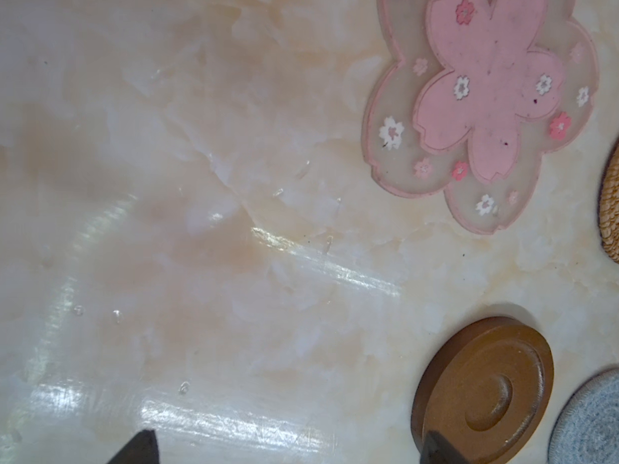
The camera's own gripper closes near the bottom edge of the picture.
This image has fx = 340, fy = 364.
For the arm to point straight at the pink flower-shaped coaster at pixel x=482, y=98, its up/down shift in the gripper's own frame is 7.7 centimeters up.
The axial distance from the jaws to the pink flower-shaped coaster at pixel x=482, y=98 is 13.4 centimeters.
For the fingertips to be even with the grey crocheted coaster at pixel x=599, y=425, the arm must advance 12.5 centimeters.
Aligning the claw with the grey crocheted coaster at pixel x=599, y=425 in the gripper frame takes 25.9 centimeters right and 15.5 centimeters down.
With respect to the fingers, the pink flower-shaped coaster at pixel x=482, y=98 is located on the right.
